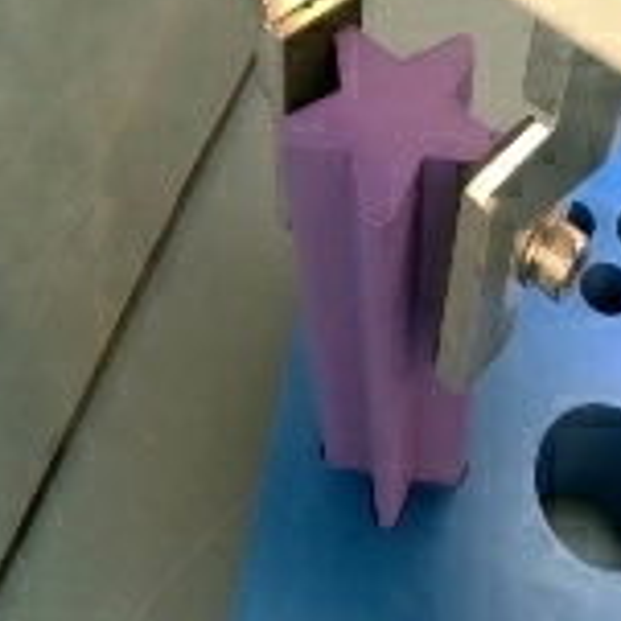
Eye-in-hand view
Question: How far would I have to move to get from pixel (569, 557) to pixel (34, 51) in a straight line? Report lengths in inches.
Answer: Close to 10.8 in.

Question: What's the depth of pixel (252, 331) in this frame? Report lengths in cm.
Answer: 30.0 cm or so.

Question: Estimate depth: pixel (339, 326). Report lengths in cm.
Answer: Looks like 14.7 cm.

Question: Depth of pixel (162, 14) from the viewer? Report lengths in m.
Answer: I'd estimate 0.353 m.

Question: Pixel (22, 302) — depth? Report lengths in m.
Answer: Roughly 0.280 m from the viewpoint.

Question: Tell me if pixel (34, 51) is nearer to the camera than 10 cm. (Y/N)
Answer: N

